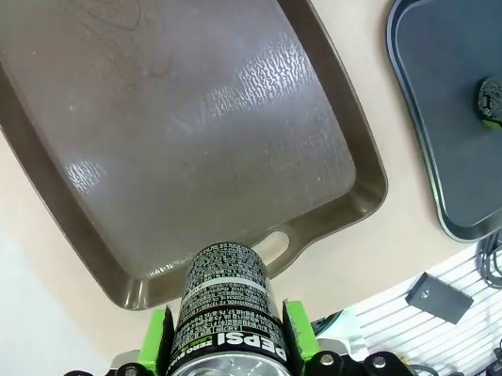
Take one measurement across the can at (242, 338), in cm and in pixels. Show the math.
Physical size ≈ 3.8 cm
Edges: (174, 338), (283, 338)
Size in the image = 283 - 174 = 109 px
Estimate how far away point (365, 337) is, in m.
0.55
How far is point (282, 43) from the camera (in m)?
0.25
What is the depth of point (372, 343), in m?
0.55
